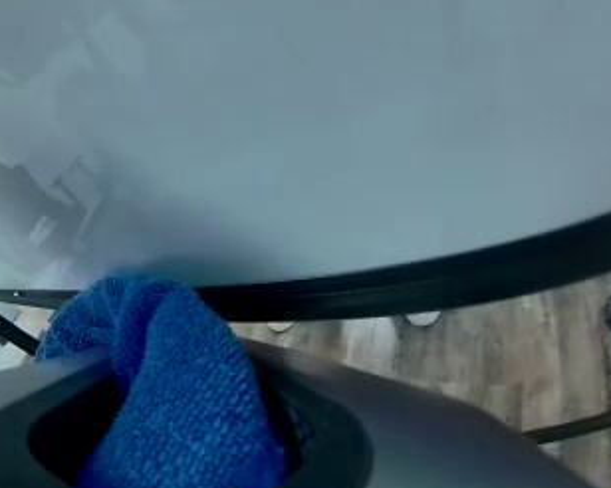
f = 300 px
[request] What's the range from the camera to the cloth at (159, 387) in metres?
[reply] 0.068 m
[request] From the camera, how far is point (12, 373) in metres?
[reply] 0.052 m
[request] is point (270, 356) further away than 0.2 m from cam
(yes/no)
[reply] No
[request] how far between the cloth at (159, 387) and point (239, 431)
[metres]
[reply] 0.022 m
